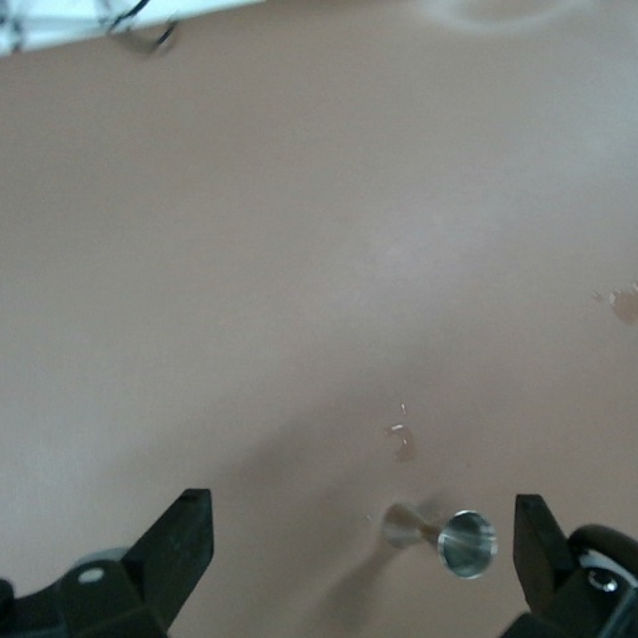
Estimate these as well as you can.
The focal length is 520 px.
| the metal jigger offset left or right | 6.3 centimetres to the right |
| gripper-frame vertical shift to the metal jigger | 12.9 centimetres down |
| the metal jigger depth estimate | 40.0 centimetres |
